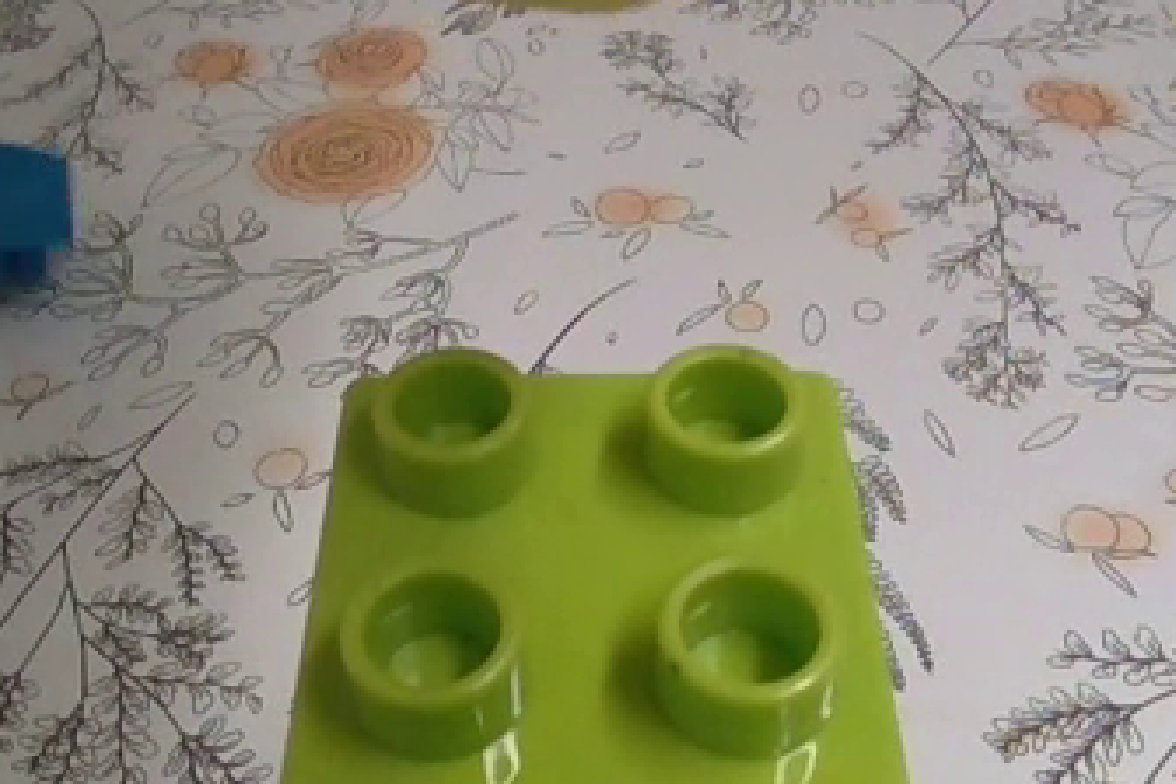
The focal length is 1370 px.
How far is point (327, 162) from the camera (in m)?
0.299
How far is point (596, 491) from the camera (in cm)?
8.0
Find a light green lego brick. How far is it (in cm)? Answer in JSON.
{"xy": [593, 761], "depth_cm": 6.8}
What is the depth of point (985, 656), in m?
0.199
